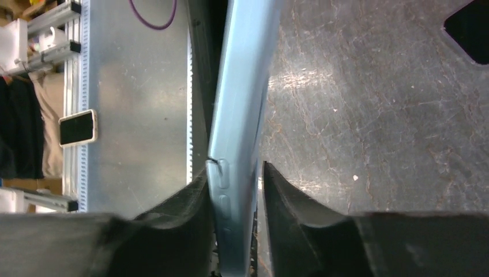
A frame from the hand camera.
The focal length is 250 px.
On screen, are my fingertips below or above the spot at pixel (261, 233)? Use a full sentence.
In the photo, the fingertips are above the spot at pixel (261, 233).
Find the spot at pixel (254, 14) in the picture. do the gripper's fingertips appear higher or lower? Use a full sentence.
In the picture, the gripper's fingertips appear lower than the spot at pixel (254, 14).
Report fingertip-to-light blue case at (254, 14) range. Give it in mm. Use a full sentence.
The light blue case at (254, 14) lies roughly 95 millimeters from the fingertips.
